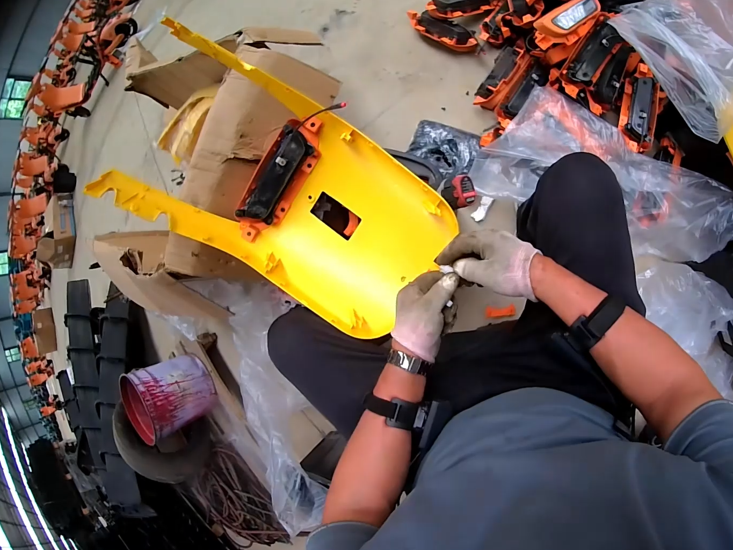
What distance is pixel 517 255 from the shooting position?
13.30 inches

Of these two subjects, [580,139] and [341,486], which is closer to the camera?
[341,486]

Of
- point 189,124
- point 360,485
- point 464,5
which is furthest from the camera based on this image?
point 189,124

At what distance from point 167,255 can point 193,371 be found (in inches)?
30.39

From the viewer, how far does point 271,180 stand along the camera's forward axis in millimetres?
581

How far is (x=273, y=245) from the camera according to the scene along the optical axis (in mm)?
641

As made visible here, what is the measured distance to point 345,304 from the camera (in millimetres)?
583

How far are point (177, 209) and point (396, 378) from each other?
488 millimetres

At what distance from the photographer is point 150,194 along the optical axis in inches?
19.97

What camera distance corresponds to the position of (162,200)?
51.6 centimetres

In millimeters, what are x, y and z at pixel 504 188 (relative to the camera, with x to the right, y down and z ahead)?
(324, -211, 725)

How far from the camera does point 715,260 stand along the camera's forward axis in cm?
42.6

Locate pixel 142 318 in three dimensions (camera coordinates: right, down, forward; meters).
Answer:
(-1.337, 0.239, 1.602)

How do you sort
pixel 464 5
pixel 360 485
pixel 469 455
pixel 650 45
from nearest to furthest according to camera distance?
pixel 469 455 → pixel 360 485 → pixel 650 45 → pixel 464 5

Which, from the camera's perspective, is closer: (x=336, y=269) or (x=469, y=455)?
(x=469, y=455)

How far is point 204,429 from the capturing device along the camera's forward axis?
127.0cm

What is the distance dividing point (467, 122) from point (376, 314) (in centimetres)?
59.3

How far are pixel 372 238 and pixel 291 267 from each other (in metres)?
0.165

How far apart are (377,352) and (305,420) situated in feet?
2.597

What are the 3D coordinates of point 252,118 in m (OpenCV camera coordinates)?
(-0.242, -0.311, 0.588)

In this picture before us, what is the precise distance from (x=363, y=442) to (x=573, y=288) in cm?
30.2

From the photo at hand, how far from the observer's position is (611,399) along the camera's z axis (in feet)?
0.987
